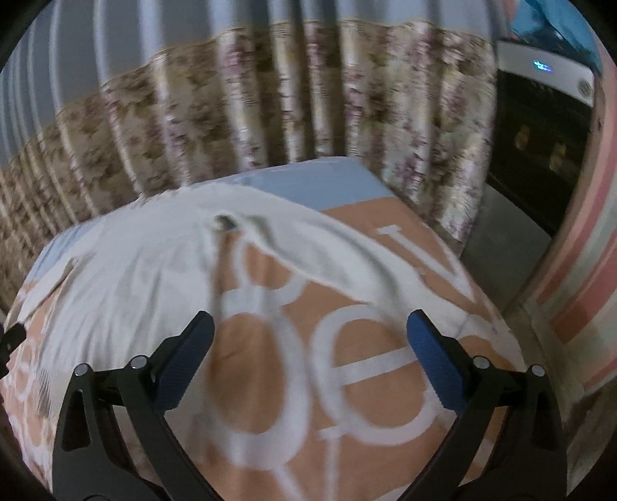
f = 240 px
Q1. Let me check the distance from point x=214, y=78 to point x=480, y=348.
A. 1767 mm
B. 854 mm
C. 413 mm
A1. B

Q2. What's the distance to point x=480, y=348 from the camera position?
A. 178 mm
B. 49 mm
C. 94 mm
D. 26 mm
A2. A

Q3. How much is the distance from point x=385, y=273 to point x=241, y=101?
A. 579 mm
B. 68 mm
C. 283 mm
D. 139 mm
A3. A

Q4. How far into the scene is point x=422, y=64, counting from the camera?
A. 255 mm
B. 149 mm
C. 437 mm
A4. C

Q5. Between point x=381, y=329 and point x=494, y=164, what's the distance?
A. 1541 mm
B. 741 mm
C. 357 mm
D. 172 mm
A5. B

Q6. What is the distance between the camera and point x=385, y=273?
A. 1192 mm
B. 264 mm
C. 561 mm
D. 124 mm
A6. B

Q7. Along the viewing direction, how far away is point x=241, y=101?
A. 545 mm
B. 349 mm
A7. A

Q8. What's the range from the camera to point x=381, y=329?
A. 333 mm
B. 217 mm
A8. B

